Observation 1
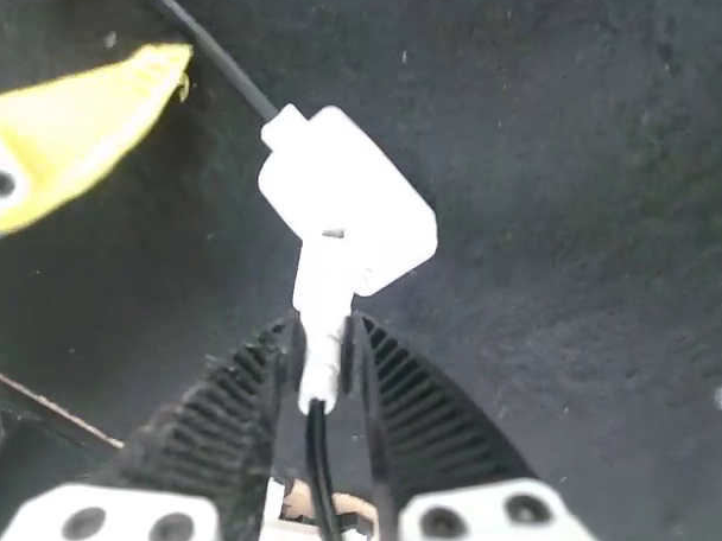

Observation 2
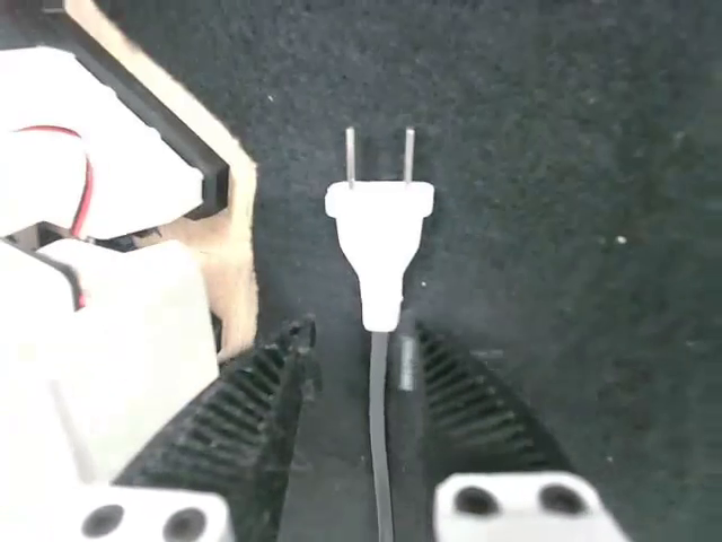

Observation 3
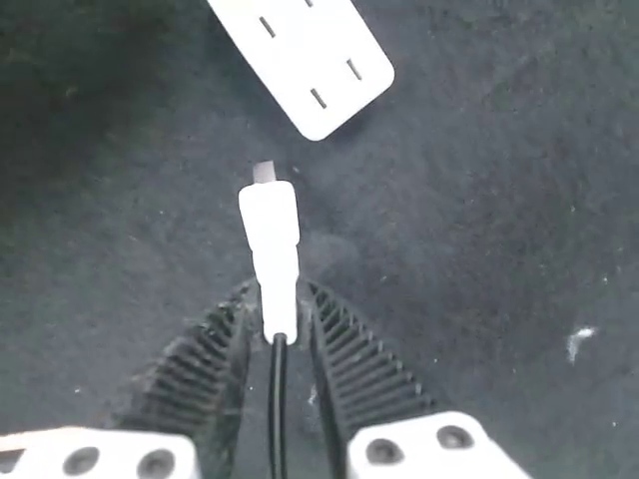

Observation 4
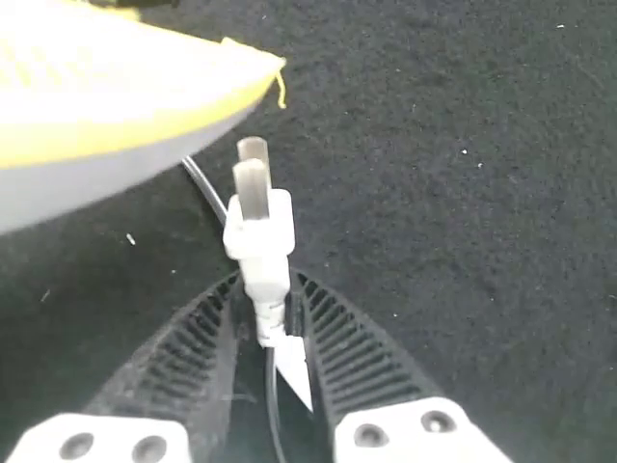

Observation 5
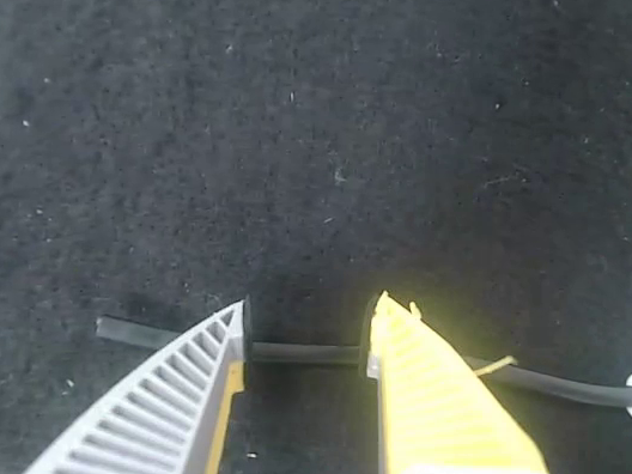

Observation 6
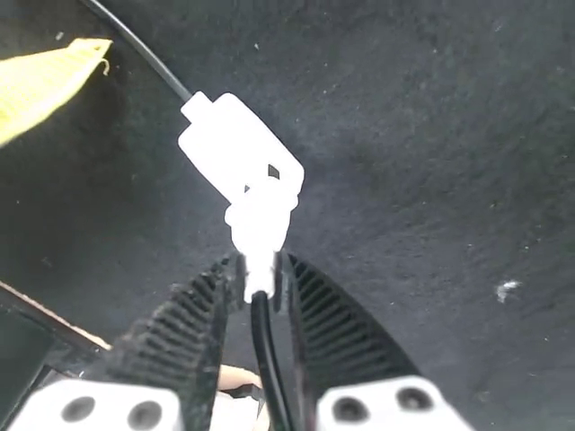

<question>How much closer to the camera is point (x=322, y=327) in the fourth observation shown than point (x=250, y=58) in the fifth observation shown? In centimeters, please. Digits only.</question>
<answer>2.8</answer>
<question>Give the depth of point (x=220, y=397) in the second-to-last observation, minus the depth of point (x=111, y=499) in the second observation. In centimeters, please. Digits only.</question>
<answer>3.0</answer>
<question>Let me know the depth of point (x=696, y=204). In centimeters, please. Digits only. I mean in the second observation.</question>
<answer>11.0</answer>
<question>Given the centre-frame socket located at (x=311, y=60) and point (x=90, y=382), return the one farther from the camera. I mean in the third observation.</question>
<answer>point (x=90, y=382)</answer>
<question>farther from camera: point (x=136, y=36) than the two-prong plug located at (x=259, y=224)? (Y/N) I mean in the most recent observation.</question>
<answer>Y.</answer>
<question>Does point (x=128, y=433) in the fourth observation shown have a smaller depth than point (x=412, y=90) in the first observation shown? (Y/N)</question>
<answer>Y.</answer>
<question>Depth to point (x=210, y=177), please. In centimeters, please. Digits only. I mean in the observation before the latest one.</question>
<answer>13.0</answer>
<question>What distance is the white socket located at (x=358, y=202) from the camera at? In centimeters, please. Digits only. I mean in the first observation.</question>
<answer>14.6</answer>
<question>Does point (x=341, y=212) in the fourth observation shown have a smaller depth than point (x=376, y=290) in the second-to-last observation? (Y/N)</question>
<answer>N.</answer>
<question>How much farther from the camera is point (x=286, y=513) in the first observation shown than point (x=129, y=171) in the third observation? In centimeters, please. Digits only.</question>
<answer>11.4</answer>
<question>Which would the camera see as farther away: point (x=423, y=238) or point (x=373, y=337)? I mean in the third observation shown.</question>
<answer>point (x=423, y=238)</answer>
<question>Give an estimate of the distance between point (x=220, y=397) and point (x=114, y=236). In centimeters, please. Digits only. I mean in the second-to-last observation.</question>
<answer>5.0</answer>
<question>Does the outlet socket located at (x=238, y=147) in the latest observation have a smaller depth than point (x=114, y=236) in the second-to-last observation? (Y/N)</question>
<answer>N.</answer>
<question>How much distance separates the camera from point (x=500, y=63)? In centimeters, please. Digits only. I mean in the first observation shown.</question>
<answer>14.0</answer>
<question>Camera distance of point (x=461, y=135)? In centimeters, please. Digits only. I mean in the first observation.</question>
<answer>15.1</answer>
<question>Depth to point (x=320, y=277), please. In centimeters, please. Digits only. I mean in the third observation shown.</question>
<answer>15.7</answer>
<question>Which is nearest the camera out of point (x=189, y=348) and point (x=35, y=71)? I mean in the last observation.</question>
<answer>point (x=189, y=348)</answer>
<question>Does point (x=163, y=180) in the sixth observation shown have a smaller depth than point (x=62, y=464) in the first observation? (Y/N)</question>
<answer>Y.</answer>
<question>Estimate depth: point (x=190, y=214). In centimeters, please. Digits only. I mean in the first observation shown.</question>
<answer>17.1</answer>
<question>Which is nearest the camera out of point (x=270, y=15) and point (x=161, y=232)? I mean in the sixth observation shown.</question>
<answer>point (x=270, y=15)</answer>
